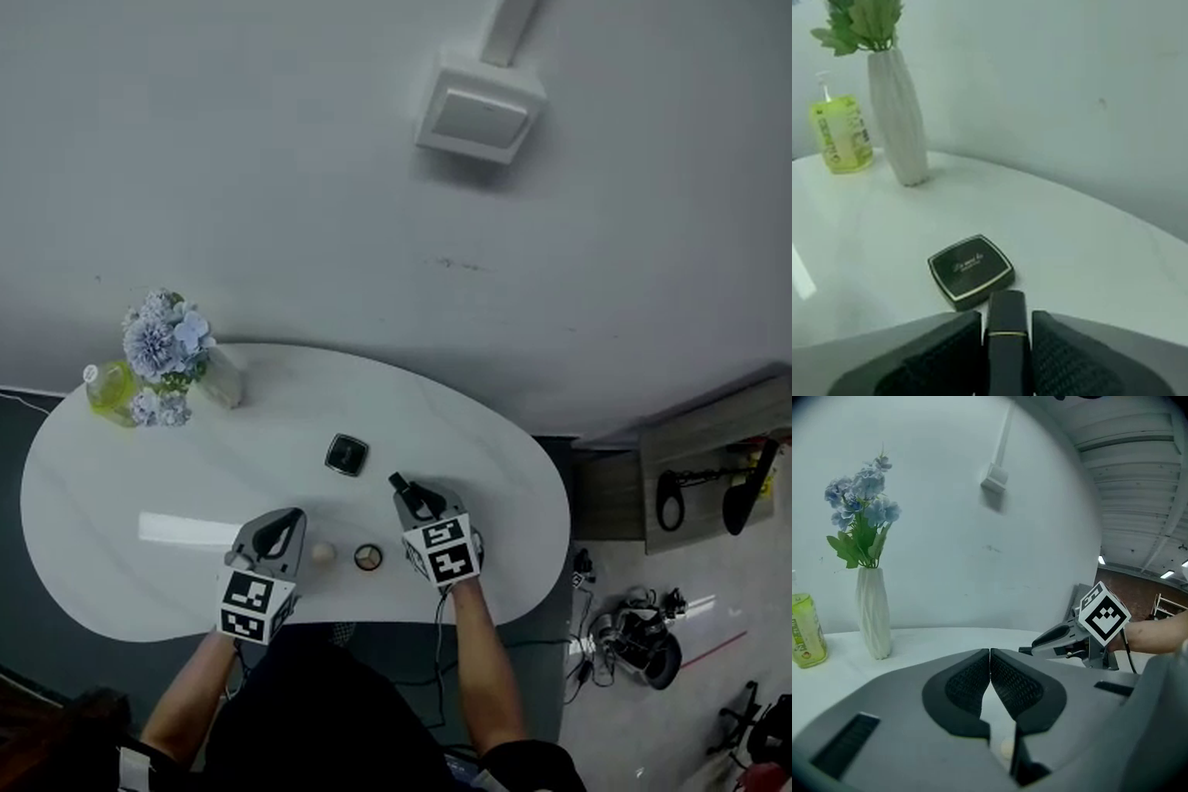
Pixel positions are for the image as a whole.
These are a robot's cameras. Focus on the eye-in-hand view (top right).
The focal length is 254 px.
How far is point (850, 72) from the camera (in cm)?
68.4
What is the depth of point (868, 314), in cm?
20.5
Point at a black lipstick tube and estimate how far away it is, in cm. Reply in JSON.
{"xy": [1004, 363], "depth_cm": 9.6}
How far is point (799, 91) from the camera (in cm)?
117.6
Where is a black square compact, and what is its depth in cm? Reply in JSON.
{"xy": [972, 269], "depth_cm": 22.4}
